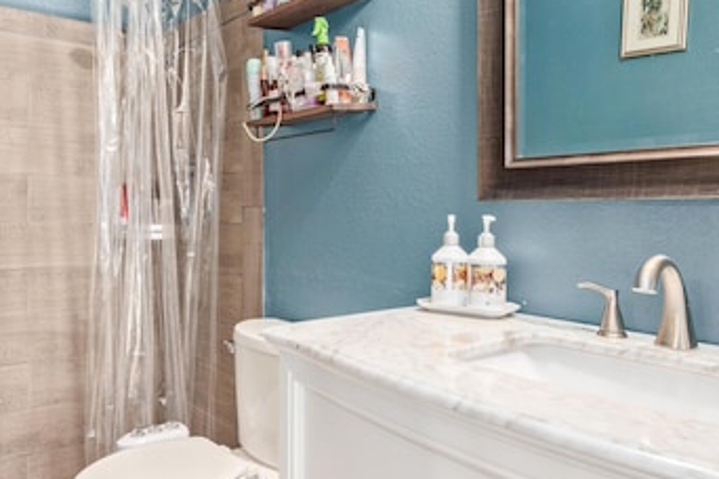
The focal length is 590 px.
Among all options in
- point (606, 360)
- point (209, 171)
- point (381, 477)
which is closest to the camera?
point (381, 477)

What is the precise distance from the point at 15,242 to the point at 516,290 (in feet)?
6.22

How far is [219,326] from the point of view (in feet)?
7.46

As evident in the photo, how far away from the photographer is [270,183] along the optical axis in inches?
81.5

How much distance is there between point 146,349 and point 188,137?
28.3 inches

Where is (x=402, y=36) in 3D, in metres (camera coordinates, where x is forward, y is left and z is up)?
(1.53, -0.11, 0.54)

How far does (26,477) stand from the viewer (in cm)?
226

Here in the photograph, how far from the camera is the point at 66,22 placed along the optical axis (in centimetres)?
229

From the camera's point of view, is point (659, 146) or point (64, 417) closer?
point (659, 146)

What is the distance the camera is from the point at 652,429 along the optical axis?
65cm

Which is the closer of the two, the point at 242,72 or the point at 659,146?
the point at 659,146

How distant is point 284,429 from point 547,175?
0.72 m

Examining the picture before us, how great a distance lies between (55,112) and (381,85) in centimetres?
146

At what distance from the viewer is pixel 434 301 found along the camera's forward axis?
1337mm

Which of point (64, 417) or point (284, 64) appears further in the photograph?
point (64, 417)

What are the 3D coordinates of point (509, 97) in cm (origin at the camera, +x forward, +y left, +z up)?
(129, -32, 31)

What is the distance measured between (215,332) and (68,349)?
2.34 feet

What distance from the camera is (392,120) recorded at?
5.20ft

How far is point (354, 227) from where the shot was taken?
5.66ft

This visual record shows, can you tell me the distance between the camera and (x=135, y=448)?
175cm

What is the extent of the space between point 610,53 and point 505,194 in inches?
13.7

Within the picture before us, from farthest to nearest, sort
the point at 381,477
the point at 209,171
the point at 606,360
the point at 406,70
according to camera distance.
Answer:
1. the point at 209,171
2. the point at 406,70
3. the point at 606,360
4. the point at 381,477

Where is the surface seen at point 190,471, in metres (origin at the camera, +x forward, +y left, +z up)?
(1.61, 0.46, -0.62)
